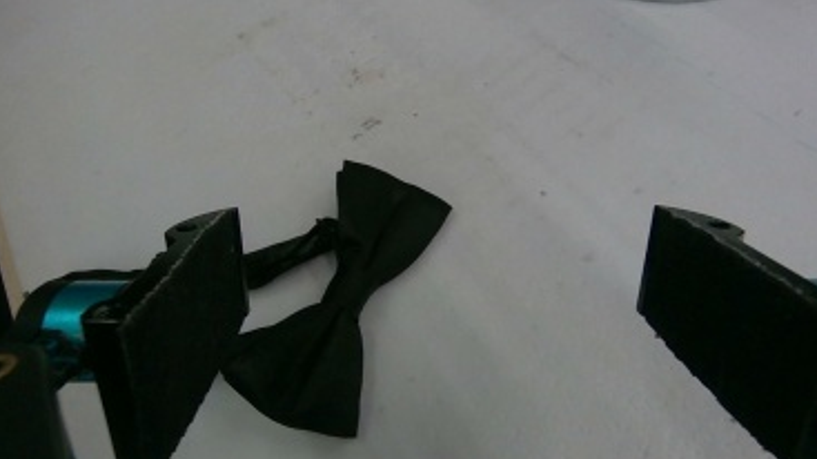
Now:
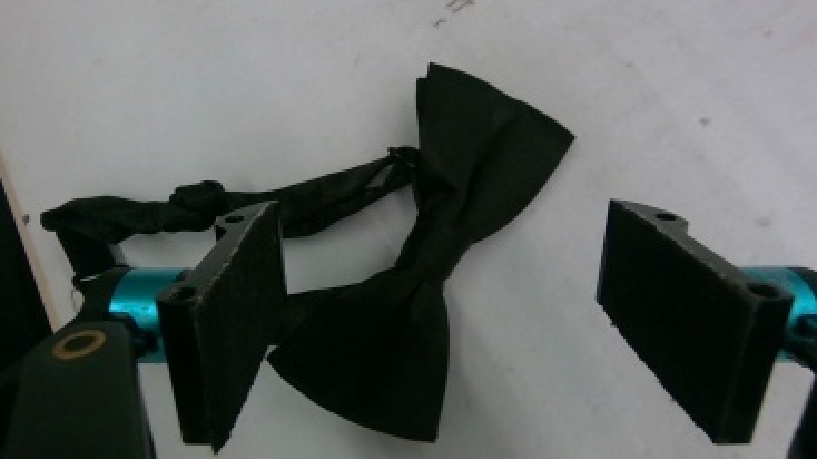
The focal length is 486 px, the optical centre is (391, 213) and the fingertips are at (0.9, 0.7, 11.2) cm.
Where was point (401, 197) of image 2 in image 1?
[327, 258]
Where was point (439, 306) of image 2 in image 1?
[355, 330]
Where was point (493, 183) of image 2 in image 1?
[392, 239]
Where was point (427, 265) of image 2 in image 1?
[344, 296]
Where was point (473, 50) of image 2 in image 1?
[380, 153]
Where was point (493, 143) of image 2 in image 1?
[393, 213]
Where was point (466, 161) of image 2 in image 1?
[372, 225]
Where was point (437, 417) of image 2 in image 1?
[357, 418]
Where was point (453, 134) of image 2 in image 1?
[362, 208]
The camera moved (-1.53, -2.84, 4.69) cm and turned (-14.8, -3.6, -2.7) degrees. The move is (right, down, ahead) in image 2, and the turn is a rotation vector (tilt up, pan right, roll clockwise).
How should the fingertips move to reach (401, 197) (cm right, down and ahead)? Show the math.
Match in image 1: (327, 258)
Lens distortion: small
Without the rotation = (327, 258) rotated by (14.8, 3.6, 2.7) degrees = (358, 129)
Disparity in y = 129 - 197 = -68 px
Pixels from centre = 129 - 213 = -84 px
Depth = (focal length × move down - pixels from centre × move ahead) / disparity = (486 × (-2.84) - (-84) × 4.69) / (-68) = (-1380.24 - (-393.96)) / (-68) = -986.28 / (-68) = 14.5 cm
Right of the camera = (x - centre x) × depth / focal length = (401 - 391) × 14.5 / 486 = 0.3 cm
Down from the camera = (y - centre y) × depth / focal length = (197 - 213) × 14.5 / 486 = -0.5 cm
Offset = (right, down, depth) - fingertips = (0.3, -0.5, 14.5) - (0.9, 0.7, 11.2) = (-0.6, -1.2, 3.3) cm
Between the fingers? no
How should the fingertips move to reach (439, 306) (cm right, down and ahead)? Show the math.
Match in image 1: (355, 330)
Lens distortion: small
Without the rotation = (355, 330) rotated by (14.8, 3.6, 2.7) degrees = (384, 201)
Disparity in y = 201 - 306 = -105 px
Pixels from centre = 201 - 213 = -12 px
Depth = (focal length × move down - pixels from centre × move ahead) / disparity = (486 × (-2.84) - (-12) × 4.69) / (-105) = (-1380.24 - (-56.28)) / (-105) = -1323.96 / (-105) = 12.6 cm
Right of the camera = (x - centre x) × depth / focal length = (439 - 391) × 12.6 / 486 = 1.2 cm
Down from the camera = (y - centre y) × depth / focal length = (306 - 213) × 12.6 / 486 = 2.4 cm
Offset = (right, down, depth) - fingertips = (1.2, 2.4, 12.6) - (0.9, 0.7, 11.2) = (0.3, 1.7, 1.4) cm
Between the fingers? no
